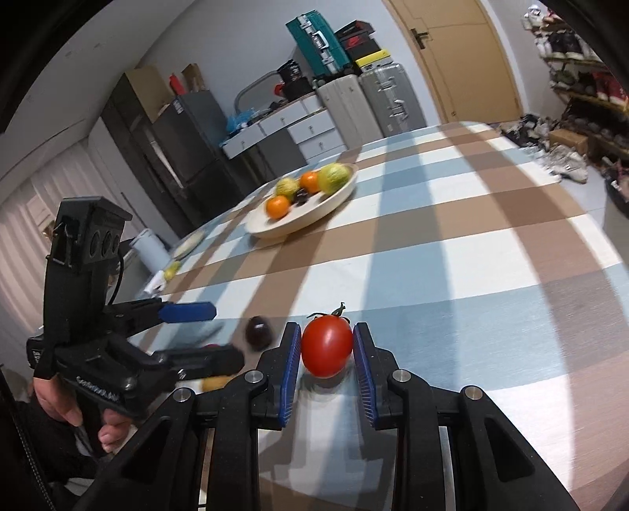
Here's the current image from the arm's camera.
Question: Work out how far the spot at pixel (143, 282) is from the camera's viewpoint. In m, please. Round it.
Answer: 1.11 metres

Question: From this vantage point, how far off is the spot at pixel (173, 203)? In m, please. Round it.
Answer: 2.40 metres

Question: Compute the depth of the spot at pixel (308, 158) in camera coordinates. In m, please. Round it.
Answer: 1.82 metres

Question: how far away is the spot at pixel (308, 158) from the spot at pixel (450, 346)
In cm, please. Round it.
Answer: 197 centimetres

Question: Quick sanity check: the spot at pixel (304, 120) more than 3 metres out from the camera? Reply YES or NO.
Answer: NO

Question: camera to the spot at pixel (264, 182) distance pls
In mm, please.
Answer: 2313 millimetres

